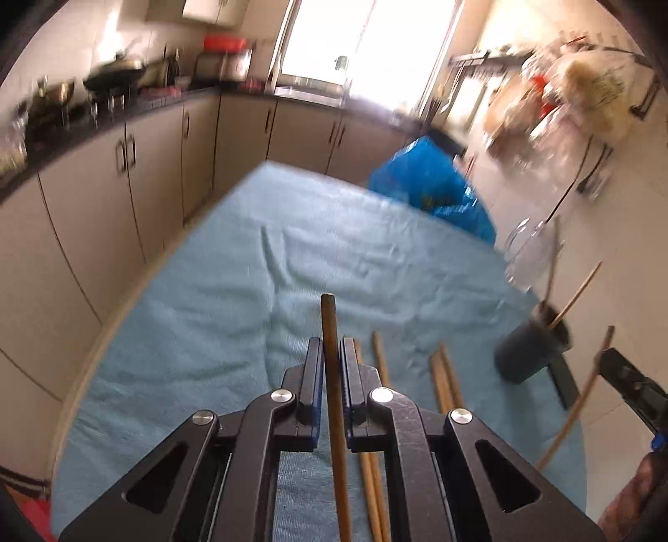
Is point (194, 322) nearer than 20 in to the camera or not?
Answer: Yes.
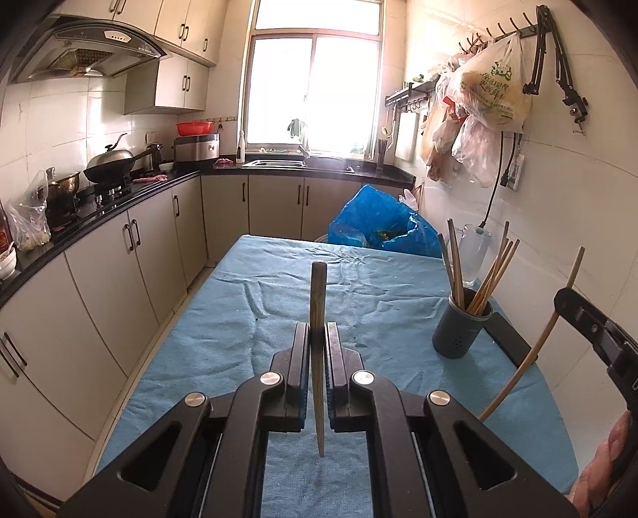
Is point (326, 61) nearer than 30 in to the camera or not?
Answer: No.
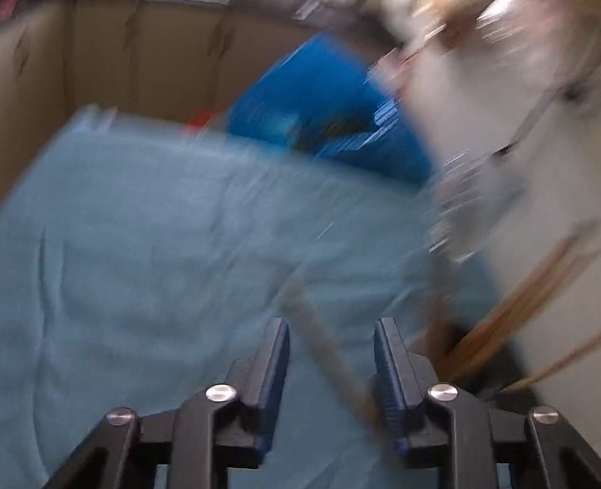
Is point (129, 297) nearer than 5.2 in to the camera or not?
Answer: No.
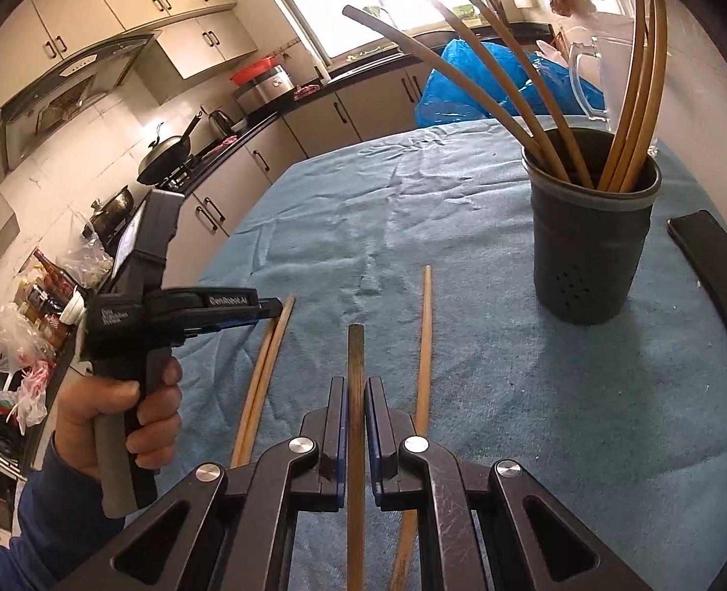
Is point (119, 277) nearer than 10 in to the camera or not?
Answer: Yes.
